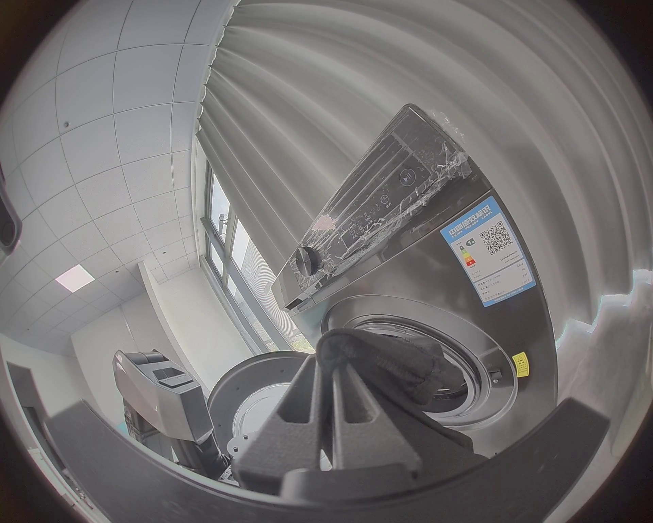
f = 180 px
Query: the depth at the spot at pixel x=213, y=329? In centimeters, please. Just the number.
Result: 303
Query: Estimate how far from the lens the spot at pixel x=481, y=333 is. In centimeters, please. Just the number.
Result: 18
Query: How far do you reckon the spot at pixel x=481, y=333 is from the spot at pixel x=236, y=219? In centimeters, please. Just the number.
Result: 233
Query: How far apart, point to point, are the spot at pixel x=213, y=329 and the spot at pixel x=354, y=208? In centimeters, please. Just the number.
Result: 391
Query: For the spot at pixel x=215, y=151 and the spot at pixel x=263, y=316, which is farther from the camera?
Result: spot at pixel x=263, y=316
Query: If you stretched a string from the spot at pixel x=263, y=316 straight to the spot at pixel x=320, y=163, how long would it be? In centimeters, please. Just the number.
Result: 248
